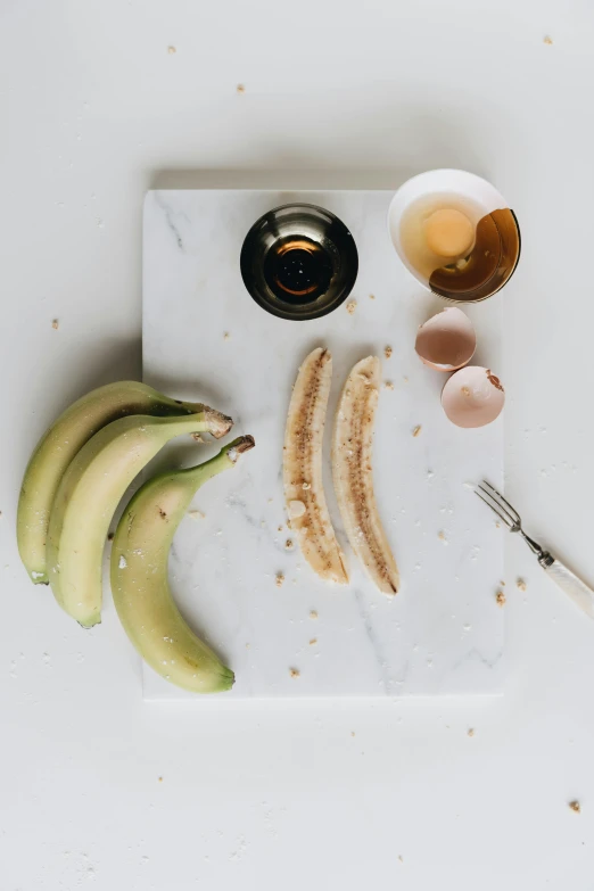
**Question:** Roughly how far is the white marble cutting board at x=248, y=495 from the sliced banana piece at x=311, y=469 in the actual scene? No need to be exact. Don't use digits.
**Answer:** two inches

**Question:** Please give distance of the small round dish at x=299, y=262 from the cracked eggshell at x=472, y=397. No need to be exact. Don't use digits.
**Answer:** six inches

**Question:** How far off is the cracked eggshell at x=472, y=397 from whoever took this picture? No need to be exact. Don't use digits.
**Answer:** twenty-three inches

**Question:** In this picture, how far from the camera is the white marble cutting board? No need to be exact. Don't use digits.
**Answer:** twenty-three inches

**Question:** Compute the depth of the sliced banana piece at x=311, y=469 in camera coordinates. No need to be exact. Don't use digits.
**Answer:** twenty-three inches

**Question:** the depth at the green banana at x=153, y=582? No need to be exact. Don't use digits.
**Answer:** twenty-two inches

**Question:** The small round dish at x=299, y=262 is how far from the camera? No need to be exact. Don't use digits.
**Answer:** twenty-three inches

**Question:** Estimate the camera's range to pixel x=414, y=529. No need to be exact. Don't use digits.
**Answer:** twenty-three inches

